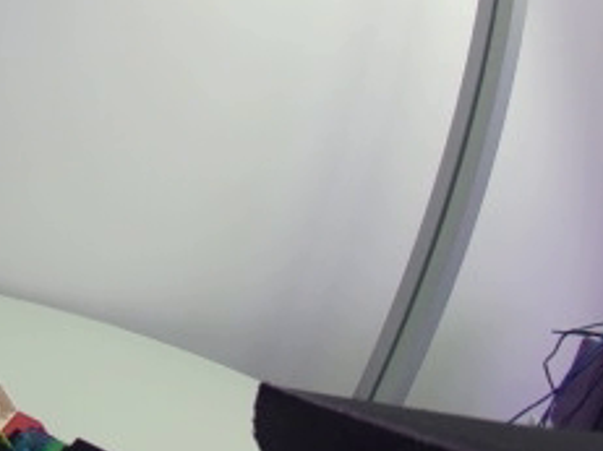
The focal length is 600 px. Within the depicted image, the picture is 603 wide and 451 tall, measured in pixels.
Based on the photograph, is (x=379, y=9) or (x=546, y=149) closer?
(x=379, y=9)

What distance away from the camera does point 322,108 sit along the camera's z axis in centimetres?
88.4

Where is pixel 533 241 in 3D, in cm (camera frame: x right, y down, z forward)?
(47.5, 2.6, 113.0)

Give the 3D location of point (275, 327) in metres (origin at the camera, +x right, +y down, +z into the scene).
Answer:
(-0.038, 0.157, 0.923)

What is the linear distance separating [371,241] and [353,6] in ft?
1.205

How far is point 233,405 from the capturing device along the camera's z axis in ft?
2.142

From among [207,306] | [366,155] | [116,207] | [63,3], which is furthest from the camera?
[366,155]

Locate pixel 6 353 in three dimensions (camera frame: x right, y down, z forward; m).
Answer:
(-0.292, 0.132, 0.536)

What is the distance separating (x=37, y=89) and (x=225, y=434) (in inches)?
18.84

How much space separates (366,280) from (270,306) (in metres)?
0.178

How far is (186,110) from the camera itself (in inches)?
31.01

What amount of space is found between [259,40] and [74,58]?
263 mm

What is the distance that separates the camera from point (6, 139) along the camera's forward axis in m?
0.680

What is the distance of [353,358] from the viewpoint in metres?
1.012

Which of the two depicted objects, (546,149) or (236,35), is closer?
(236,35)

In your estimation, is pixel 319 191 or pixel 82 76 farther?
pixel 319 191

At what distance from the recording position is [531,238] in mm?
1125

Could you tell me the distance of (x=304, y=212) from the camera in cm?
90.3

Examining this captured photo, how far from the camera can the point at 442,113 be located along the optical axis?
0.995 m

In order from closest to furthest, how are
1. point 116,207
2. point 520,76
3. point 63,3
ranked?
point 63,3
point 116,207
point 520,76

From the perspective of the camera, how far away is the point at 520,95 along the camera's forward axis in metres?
1.042

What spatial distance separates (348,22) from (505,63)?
275 mm

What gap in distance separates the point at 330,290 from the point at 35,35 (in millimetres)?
584
